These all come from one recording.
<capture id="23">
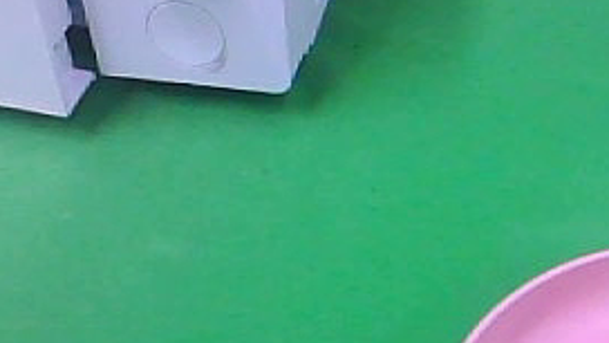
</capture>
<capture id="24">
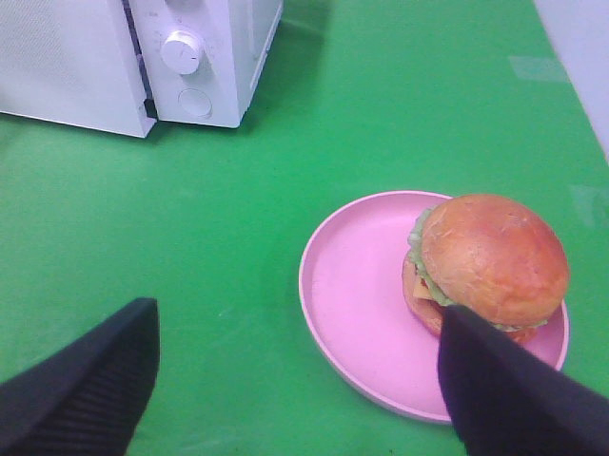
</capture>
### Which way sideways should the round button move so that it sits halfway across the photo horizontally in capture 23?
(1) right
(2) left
1

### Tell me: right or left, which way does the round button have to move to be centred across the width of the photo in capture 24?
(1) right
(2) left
1

